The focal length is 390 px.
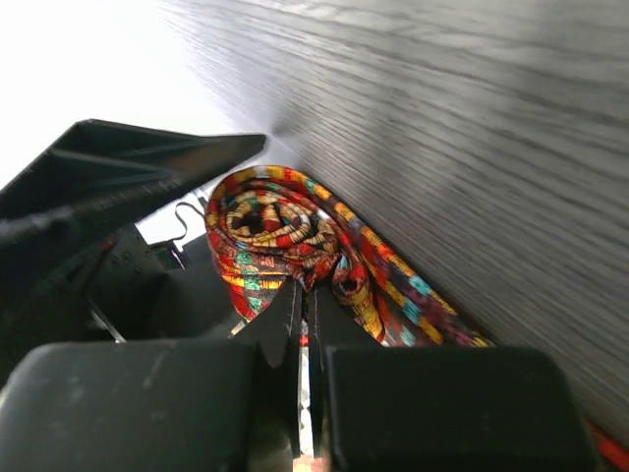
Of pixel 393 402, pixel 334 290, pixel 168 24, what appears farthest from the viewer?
pixel 168 24

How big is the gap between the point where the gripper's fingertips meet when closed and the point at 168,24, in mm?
169

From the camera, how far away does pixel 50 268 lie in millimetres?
118

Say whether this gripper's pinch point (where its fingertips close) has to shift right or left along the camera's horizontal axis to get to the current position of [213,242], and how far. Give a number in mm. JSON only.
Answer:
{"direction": "left", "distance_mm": 36}

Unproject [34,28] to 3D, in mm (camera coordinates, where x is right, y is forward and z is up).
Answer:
(-415, 563, 306)

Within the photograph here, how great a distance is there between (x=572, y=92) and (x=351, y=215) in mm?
80

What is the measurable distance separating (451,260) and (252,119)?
114mm

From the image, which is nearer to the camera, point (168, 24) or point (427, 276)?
point (427, 276)

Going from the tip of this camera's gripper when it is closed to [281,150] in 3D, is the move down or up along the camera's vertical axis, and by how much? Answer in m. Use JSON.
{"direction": "up", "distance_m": 0.052}

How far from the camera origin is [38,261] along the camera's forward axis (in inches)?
4.53

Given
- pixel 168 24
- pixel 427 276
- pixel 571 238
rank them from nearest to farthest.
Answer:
pixel 571 238 → pixel 427 276 → pixel 168 24

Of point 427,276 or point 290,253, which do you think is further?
point 290,253

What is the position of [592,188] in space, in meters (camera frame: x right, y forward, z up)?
(0.036, 0.050, 0.006)

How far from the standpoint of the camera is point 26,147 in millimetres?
643

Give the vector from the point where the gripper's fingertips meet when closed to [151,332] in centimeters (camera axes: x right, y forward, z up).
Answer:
(-7.7, 3.6, -2.9)

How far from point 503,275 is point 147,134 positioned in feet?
0.47

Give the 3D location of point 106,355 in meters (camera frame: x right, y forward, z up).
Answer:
(-0.018, 0.033, -0.010)

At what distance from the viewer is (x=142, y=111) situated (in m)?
0.71

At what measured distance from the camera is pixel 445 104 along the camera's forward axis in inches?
2.57

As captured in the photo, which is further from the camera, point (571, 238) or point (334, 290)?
point (334, 290)

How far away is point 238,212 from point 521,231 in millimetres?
105

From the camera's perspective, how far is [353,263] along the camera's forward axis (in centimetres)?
12.9

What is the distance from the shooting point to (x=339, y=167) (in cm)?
11.6

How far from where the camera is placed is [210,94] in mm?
212

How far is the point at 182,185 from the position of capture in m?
0.14

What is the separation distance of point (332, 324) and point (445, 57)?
61 mm

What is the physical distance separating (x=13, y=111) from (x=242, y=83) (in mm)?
659
